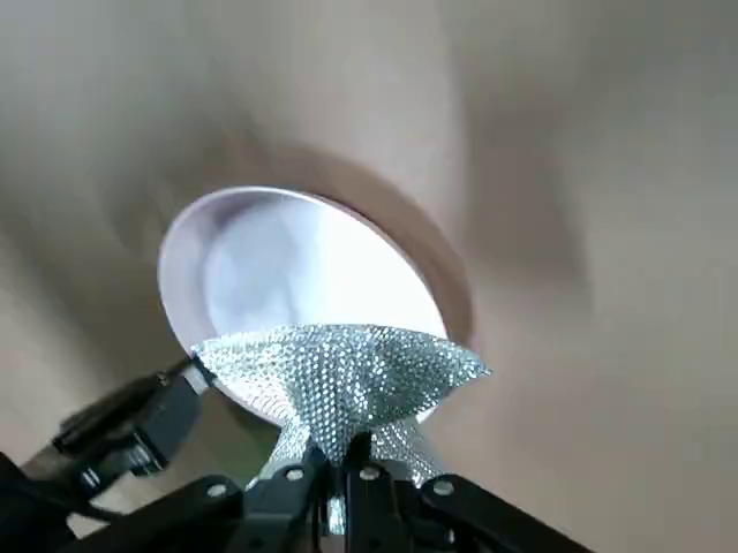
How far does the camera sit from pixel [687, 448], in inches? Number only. 9.7
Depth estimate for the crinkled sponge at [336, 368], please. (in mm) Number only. 124
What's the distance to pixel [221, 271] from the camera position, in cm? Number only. 28.8
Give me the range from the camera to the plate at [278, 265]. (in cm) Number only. 27.1
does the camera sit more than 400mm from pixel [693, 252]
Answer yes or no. No
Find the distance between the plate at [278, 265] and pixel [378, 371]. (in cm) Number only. 16.0
